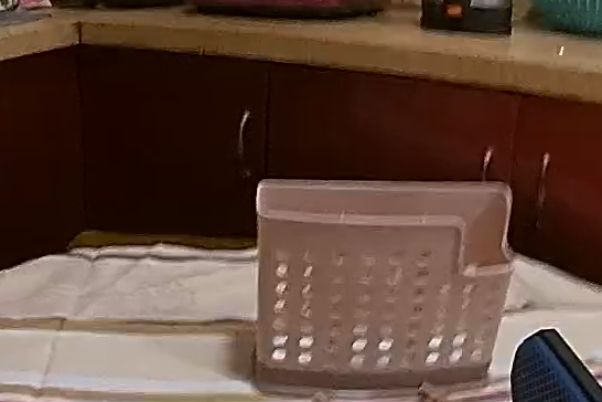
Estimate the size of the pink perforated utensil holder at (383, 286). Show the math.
Real size ≈ 15.3 cm
Opposite edges: (381, 388), (384, 183)
Size in the image = √((384 − 381)² + (388 − 183)²) = 205 px
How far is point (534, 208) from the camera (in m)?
0.829
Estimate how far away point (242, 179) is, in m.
1.046
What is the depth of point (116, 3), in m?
1.247
